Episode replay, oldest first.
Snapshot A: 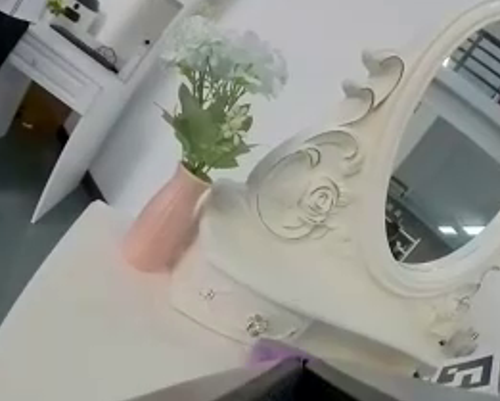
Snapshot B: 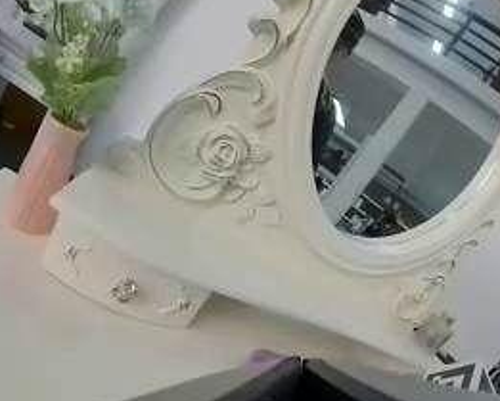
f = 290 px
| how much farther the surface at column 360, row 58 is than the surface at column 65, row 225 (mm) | 2723 |
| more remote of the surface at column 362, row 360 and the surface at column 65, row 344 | surface at column 362, row 360 |
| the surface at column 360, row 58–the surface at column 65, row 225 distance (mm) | 3484 |
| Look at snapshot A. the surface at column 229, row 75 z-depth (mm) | 237 |
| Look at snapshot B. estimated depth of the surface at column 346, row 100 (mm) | 3086 |
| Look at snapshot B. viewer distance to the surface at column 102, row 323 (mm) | 262 |
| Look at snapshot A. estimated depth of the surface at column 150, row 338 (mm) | 249 |
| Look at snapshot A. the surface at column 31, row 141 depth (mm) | 1800 |
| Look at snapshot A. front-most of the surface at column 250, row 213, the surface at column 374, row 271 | surface at column 250, row 213 |
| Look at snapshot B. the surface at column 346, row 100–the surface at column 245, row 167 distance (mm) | 3111 |
